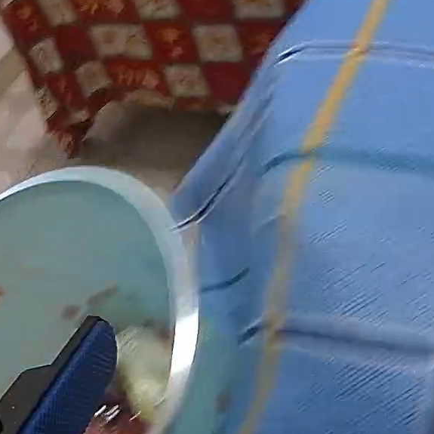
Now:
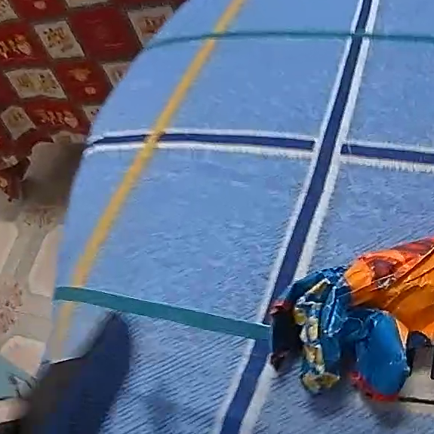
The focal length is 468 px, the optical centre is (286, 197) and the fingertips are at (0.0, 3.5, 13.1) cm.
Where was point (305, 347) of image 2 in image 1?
out of view
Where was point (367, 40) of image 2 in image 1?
out of view
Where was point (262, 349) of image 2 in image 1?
out of view
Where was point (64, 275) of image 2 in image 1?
[289, 144]
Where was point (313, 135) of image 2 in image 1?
out of view
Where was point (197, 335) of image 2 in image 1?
out of view
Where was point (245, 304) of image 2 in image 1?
out of view
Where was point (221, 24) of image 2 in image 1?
out of view
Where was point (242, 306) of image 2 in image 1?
out of view
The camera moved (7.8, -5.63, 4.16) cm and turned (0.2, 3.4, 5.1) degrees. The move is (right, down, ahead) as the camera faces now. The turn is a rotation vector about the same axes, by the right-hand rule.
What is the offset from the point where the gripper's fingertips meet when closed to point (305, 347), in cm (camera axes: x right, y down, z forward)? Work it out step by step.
In image 1: out of view, so can't triangulate
Estimated depth ≈ 11.7 cm
Right of the camera ≈ 0.5 cm
Down from the camera ≈ 3.9 cm
Offset = (right, down, depth) − fingertips = (0.5, 3.9, 11.7) − (0.0, 3.5, 13.1) = (0.5, 0.4, -1.4) cm
Would closing now pinch that exact spot? yes
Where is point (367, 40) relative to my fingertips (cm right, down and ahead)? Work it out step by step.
In image 1: out of view, so can't triangulate
Estimated depth ≈ 22.5 cm
Right of the camera ≈ 4.1 cm
Down from the camera ≈ -7.9 cm
Offset = (right, down, depth) − fingertips = (4.1, -7.9, 22.5) − (0.0, 3.5, 13.1) = (4.1, -11.4, 9.4) cm
Would closing now pinch that exact spot? no
